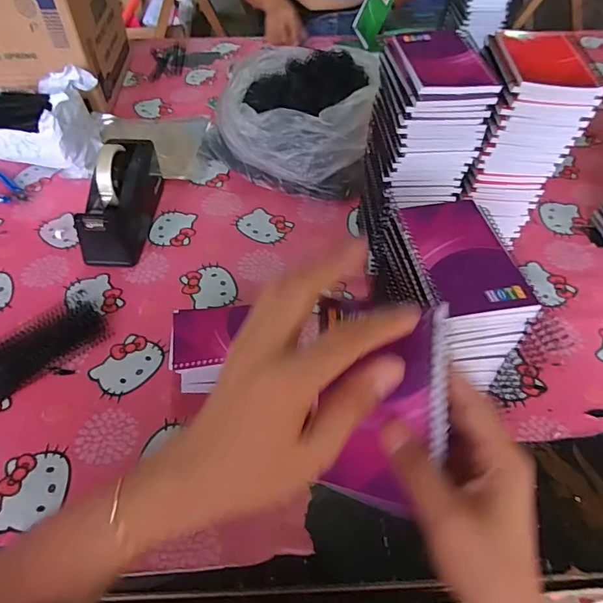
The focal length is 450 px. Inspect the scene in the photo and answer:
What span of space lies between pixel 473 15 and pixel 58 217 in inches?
38.13

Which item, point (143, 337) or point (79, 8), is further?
point (79, 8)

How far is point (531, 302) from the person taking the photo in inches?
14.06

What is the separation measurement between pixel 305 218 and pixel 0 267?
475 mm

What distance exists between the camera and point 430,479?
25.2cm

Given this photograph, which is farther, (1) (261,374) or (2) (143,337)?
(2) (143,337)

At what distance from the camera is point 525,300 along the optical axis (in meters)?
0.358

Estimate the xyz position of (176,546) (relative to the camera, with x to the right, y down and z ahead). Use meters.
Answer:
(-0.123, 0.239, 0.441)

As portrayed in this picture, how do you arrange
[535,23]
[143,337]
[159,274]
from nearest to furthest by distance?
1. [143,337]
2. [159,274]
3. [535,23]

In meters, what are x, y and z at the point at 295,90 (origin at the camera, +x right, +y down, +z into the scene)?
(-0.010, -0.352, 0.728)

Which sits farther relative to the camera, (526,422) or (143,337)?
(143,337)

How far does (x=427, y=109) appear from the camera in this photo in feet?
1.452

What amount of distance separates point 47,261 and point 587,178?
3.071ft

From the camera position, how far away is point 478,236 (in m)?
0.395

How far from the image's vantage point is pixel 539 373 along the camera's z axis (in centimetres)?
57.0

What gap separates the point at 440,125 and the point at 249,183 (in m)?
0.400

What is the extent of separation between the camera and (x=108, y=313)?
0.607m

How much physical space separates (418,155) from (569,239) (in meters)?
0.378

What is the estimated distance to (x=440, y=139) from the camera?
479 mm

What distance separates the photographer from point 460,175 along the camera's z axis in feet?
1.718

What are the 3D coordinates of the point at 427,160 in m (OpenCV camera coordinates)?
(0.141, -0.160, 0.503)

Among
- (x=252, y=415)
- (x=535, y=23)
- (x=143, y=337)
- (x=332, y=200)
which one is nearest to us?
(x=252, y=415)

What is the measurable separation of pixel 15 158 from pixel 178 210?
1.060ft
